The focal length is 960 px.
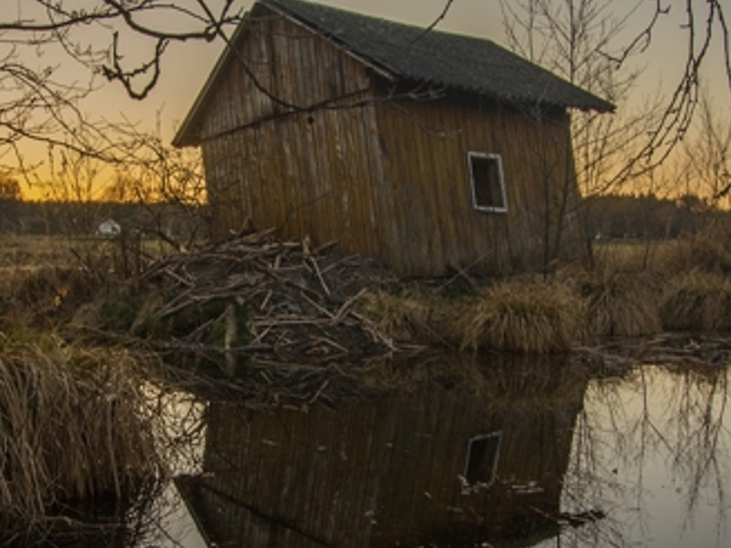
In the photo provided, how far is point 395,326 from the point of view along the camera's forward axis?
13.7 metres

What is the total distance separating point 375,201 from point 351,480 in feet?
31.6

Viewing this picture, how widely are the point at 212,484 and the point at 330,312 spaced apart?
6930mm

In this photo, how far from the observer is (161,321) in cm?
1345

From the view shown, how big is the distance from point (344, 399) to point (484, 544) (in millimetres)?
4366

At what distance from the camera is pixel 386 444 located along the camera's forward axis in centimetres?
761

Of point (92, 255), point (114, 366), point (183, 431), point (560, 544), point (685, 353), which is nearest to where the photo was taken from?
point (560, 544)

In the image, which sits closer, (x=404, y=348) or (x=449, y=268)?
(x=404, y=348)

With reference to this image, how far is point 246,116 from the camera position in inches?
689

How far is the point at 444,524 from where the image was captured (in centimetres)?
564

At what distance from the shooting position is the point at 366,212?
52.3ft

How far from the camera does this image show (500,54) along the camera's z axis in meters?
22.0

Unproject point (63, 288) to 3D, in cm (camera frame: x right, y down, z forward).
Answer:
(-470, 19, 1515)

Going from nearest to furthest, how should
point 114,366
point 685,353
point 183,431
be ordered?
point 114,366, point 183,431, point 685,353

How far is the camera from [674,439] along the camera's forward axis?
785 cm

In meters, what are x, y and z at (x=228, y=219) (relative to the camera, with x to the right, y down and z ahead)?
(-2.56, -1.06, 18.05)

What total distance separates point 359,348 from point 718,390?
4565 mm

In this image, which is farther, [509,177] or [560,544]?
[509,177]

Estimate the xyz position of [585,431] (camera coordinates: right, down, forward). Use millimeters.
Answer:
(1836, 1288, 8125)

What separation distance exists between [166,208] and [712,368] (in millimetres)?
9604

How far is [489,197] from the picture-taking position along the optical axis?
57.8ft

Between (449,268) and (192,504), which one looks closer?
(192,504)

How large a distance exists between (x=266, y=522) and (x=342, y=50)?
11582mm
